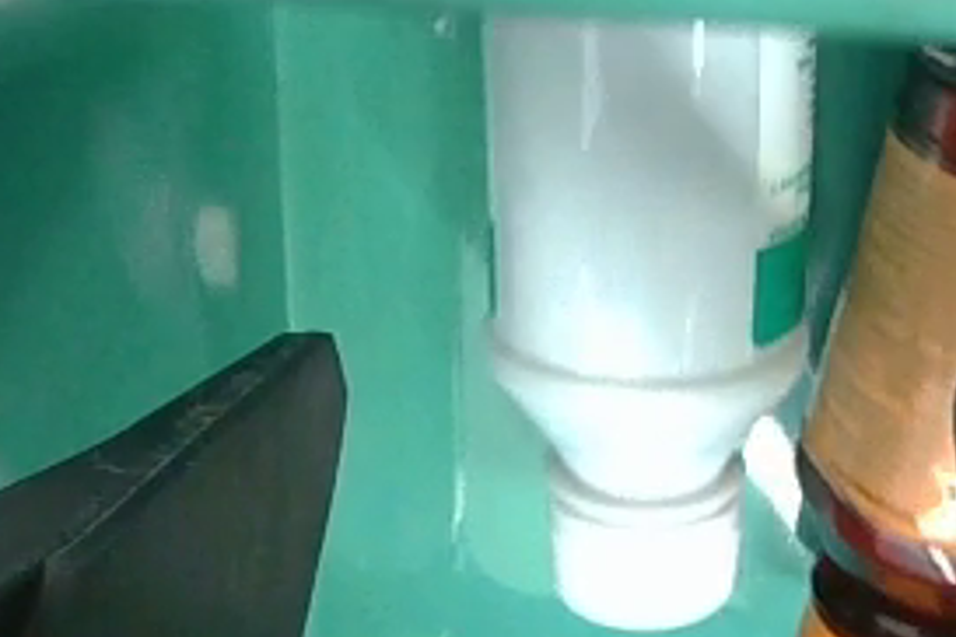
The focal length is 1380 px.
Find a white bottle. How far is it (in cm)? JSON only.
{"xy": [649, 145], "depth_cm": 16.7}
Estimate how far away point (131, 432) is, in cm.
11.2
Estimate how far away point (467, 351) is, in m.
0.23
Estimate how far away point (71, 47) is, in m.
0.16
